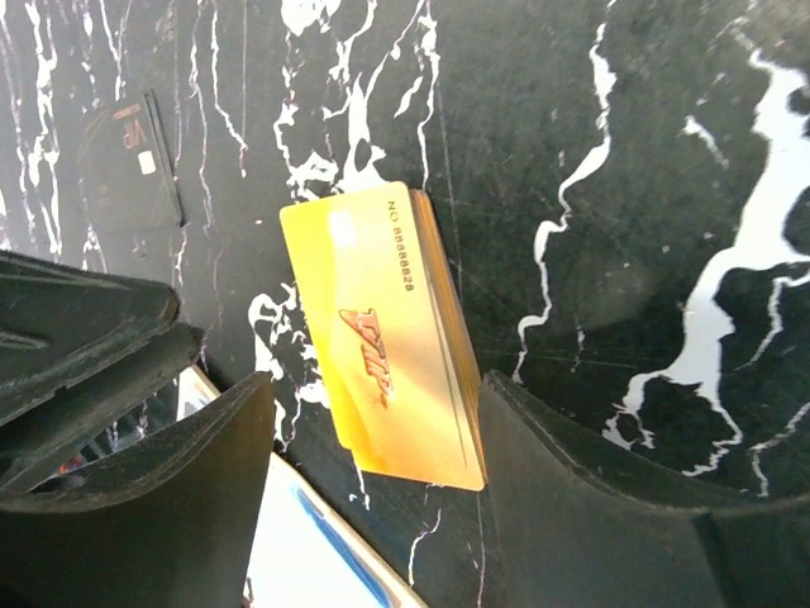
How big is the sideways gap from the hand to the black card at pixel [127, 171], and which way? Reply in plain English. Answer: 11.2 centimetres left or so.
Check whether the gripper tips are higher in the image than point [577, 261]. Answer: No.
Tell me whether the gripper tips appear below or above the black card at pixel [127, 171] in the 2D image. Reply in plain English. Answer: The gripper tips appear below the black card at pixel [127, 171] in the 2D image.
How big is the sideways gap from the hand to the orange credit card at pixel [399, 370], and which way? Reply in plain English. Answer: 0.7 centimetres right or so.
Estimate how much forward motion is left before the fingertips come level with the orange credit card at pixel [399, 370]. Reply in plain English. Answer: That'd be 0.9 centimetres.
